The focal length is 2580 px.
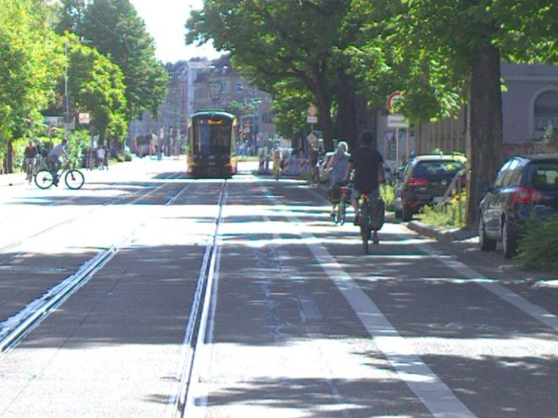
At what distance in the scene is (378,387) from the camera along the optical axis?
16614mm

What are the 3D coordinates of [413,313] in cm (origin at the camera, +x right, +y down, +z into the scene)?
(126, 97, 2425)

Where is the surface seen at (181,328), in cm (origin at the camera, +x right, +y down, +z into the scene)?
(-79, 97, 2099)

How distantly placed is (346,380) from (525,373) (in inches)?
77.9

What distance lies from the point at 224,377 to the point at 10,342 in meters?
3.03

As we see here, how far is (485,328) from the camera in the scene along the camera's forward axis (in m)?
22.4

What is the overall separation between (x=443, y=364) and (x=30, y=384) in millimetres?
3635

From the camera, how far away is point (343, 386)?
16569 mm

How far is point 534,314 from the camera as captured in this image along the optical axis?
2481cm

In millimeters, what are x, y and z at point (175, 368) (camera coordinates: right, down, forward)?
(-699, 1079, 17521)

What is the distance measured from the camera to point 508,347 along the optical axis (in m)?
20.7

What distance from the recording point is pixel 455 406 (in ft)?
51.1

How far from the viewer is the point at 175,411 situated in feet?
48.1

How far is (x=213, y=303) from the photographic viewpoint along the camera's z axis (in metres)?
24.7

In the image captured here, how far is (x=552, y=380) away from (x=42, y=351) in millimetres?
3817

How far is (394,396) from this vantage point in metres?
16.0
